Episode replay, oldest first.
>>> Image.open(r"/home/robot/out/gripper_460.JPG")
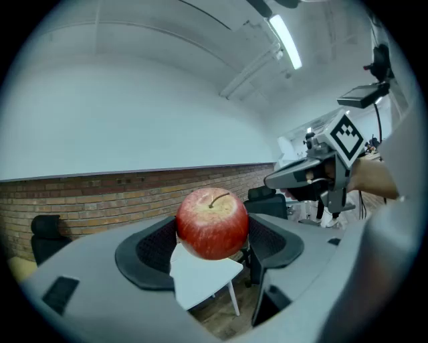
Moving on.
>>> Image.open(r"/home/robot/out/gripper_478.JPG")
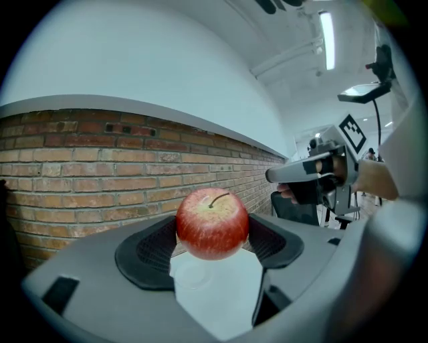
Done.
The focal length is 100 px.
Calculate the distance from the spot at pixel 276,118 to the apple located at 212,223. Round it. ~247 cm
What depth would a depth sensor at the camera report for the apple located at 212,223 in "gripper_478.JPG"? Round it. ~7 cm
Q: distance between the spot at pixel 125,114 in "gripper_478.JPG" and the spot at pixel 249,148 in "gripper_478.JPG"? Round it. ~102 cm
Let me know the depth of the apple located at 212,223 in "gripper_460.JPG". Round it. ~7 cm
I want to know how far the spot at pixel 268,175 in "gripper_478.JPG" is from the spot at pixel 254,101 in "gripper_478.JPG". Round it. ~118 cm
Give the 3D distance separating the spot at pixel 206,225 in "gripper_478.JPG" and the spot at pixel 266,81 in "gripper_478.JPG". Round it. ~281 cm
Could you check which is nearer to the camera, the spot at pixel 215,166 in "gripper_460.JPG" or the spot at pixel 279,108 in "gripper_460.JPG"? the spot at pixel 215,166 in "gripper_460.JPG"
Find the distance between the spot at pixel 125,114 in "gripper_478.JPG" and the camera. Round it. ~32 cm
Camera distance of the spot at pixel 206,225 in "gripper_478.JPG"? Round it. ~7 cm
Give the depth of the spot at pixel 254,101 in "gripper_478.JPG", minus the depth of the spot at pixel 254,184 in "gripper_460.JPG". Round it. -80 cm
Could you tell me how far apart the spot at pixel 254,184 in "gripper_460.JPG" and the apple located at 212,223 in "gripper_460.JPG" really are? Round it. ~186 cm
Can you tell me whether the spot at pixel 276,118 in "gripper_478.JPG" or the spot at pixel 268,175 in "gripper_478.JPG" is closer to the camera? the spot at pixel 268,175 in "gripper_478.JPG"
